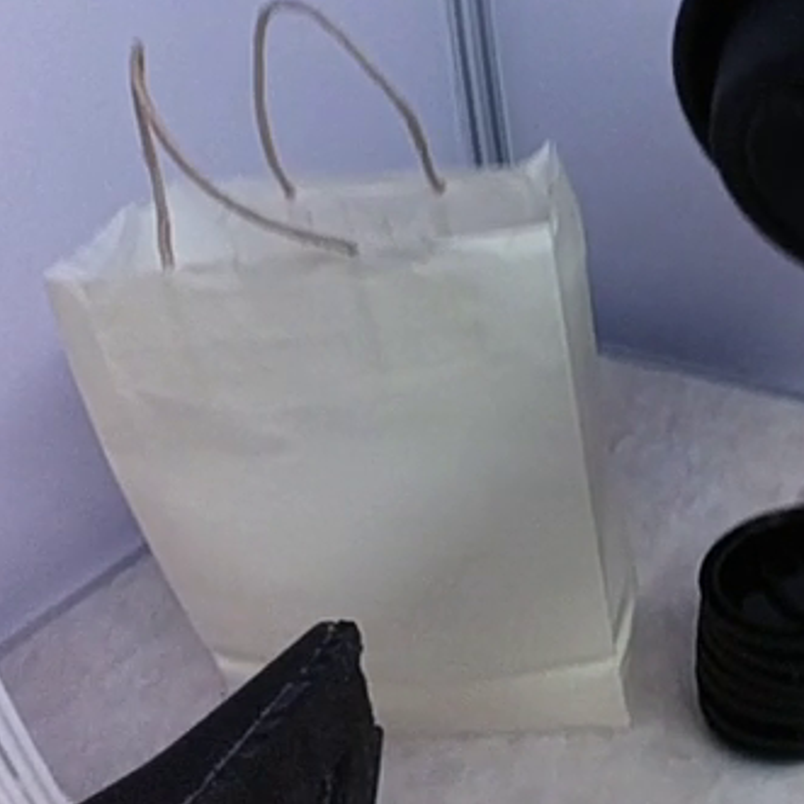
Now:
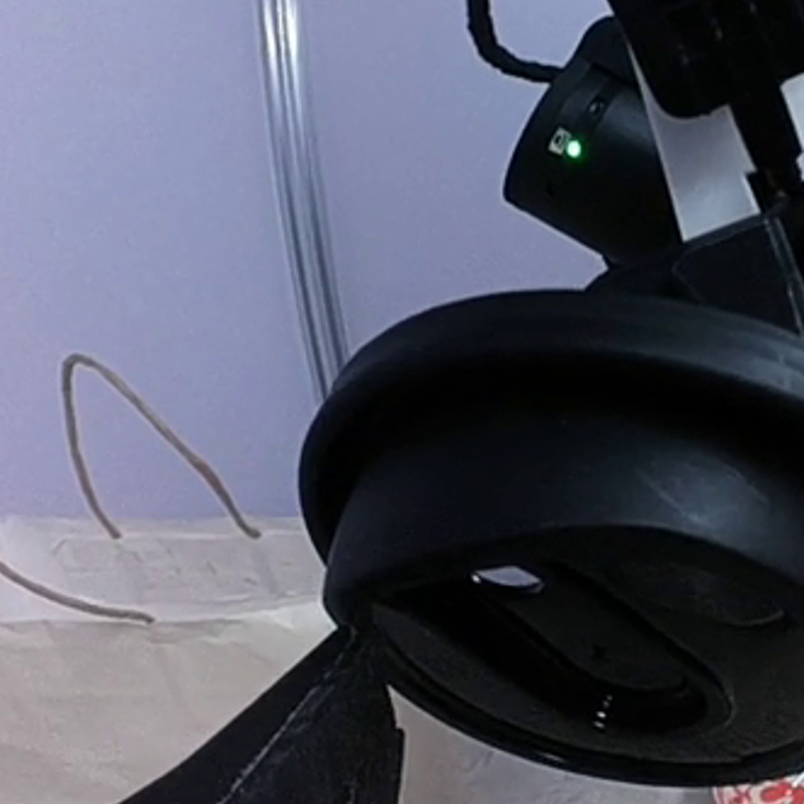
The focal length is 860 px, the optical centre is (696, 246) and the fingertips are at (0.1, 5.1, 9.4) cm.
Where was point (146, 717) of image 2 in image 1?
[333, 360]
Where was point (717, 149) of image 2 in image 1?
out of view
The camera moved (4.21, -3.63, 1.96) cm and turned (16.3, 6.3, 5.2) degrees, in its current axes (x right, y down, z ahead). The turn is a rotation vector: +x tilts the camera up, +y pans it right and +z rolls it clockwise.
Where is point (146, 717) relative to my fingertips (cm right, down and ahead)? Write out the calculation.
In image 1: (333, 360)
Lens distortion: too large to triangulate
Estimated depth ~ 22.8 cm
Right of the camera ~ -19.4 cm
Down from the camera ~ 16.7 cm
Offset = (right, down, depth) - fingertips = (-19.4, 16.7, 22.8) - (0.1, 5.1, 9.4) = (-19.5, 11.6, 13.4) cm
Between the fingers? no
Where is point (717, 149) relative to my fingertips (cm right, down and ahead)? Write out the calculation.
In image 1: out of view, so can't triangulate
Estimated depth ~ 17.6 cm
Right of the camera = (x - centre x) * depth / focal length = (717 - 696) * 17.6 / 860 = 0.4 cm
Down from the camera = (y - centre y) * depth / focal length = (149 - 246) * 17.6 / 860 = -2.0 cm
Offset = (right, down, depth) - fingertips = (0.4, -2.0, 17.6) - (0.1, 5.1, 9.4) = (0.3, -7.1, 8.2) cm
Between the fingers? no
